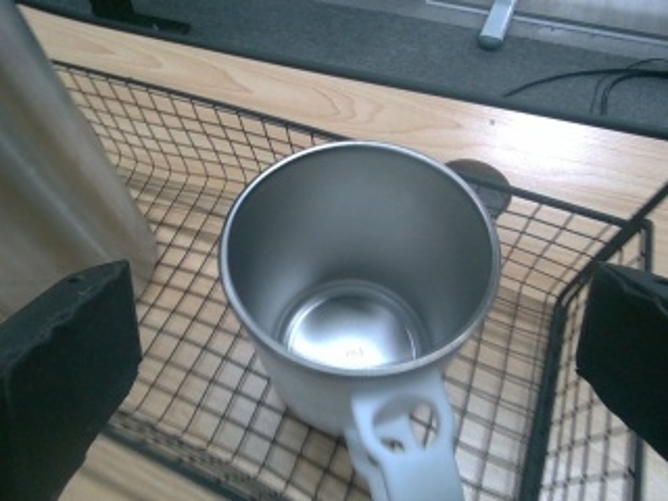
Find a steel mug and give the pixel.
Answer: (360, 303)
how far away is the spot at pixel (251, 161) from the camera in this shot
(Unit: mm) Digits only.
Answer: 302
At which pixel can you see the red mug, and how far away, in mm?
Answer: Not in this picture.
Measure the straight-line distance from the spot at pixel (564, 126) to the spot at pixel (516, 184). (Unit: mm) Digits only.
Answer: 66
